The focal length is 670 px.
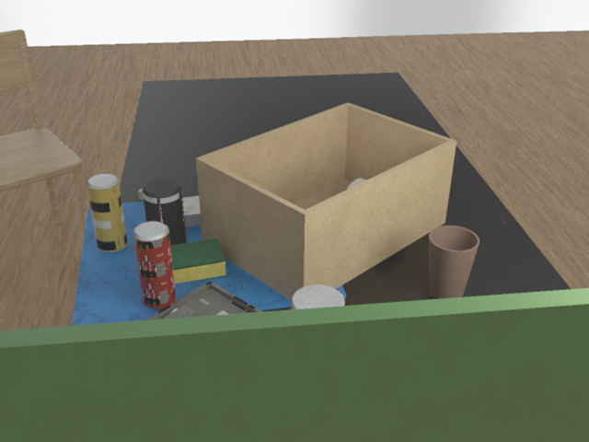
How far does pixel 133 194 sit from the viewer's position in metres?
1.37

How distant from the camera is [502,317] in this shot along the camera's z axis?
0.54m

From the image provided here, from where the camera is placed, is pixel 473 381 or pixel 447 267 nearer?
pixel 473 381

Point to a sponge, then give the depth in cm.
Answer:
[197,261], 110.2 cm

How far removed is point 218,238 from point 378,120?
1.293 ft

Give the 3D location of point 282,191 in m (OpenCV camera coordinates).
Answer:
(-0.024, -0.058, 1.295)

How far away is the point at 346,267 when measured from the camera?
1093 millimetres

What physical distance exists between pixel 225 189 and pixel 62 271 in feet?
5.71

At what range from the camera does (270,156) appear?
4.050ft

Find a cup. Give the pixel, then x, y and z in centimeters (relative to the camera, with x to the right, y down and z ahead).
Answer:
[449,262], at (23.5, 6.4, 101.5)

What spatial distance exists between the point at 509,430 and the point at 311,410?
0.618 ft

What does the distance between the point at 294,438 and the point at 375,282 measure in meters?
0.56

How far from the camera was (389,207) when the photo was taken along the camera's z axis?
3.665 ft

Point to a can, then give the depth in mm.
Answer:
(166, 207), 1123 mm

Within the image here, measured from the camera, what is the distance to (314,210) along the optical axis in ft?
3.20

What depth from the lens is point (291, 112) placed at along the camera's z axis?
1.76 meters

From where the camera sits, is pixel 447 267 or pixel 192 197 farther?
pixel 192 197

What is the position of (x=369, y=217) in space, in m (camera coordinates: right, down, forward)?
(0.122, -0.005, 1.085)

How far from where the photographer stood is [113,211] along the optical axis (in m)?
1.14

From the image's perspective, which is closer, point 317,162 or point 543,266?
point 543,266
